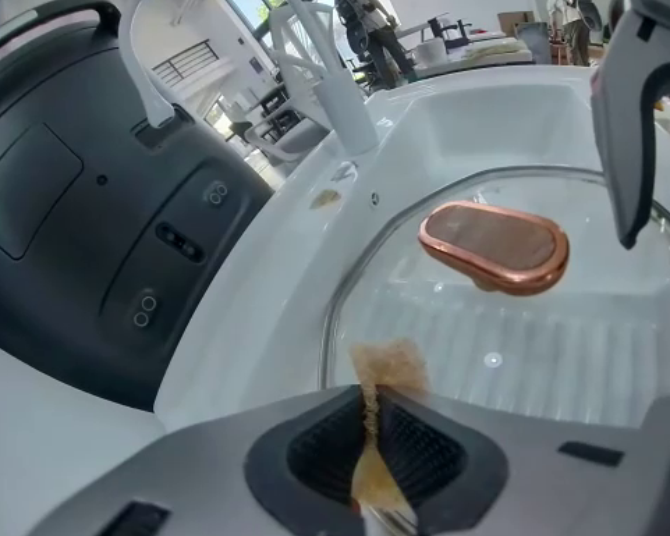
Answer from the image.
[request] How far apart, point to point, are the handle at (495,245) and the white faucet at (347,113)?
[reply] 283 mm
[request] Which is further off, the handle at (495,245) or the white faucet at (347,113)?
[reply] the white faucet
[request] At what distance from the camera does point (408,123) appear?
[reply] 328 mm
